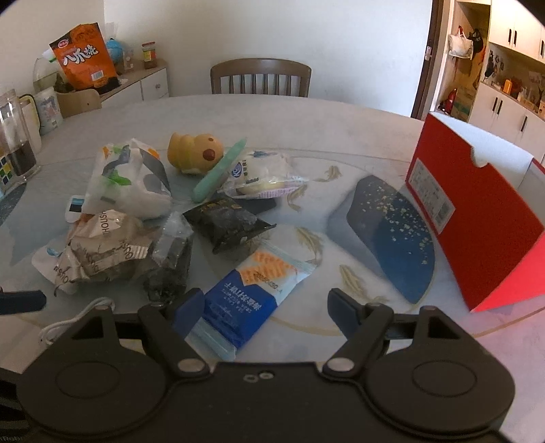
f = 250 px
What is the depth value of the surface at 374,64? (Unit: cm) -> 96.8 cm.
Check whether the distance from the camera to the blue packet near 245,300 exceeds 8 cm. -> Yep.
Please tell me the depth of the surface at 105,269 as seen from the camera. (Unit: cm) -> 14.9 cm.
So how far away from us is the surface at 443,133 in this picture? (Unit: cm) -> 21.5 cm.
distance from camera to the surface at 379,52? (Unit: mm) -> 917 mm.
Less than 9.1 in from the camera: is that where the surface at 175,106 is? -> Nope.
